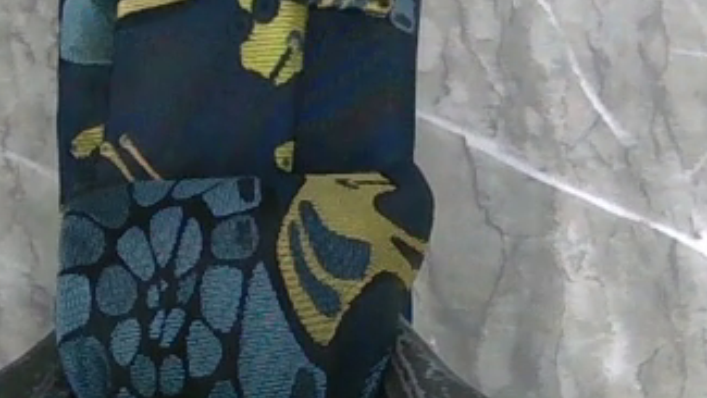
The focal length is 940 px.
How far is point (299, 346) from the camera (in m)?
0.118
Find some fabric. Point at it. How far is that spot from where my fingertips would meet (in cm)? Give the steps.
Where the fingertips would meet: at (250, 316), depth ≈ 14.9 cm
Fabric: at (242, 188), depth ≈ 12.6 cm
Ahead = object depth - fingertip depth = 12.6 - 14.9 = -2.3 cm
Right of the fingertips ≈ 0.0 cm
Down from the fingertips ≈ -2.0 cm
Distance = √(ahead² + right² + down²) = √((-2.3)² + 0.0² + (-2.0)²) = 3.0 cm
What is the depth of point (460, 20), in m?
0.171
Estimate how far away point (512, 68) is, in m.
0.169
